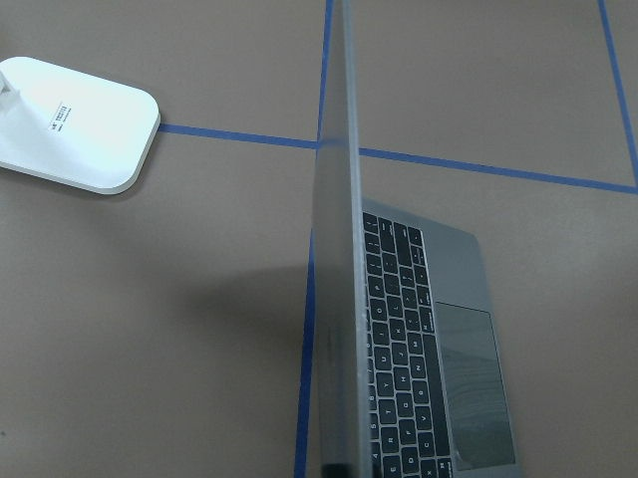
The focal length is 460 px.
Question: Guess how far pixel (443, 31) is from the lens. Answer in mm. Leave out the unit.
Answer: 601

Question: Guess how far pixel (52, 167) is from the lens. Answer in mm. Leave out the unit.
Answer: 448

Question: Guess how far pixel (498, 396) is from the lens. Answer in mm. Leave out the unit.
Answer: 447

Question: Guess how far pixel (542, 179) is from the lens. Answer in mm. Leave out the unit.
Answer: 548

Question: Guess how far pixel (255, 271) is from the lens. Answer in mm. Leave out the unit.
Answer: 456

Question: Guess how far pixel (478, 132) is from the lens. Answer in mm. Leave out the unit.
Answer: 555

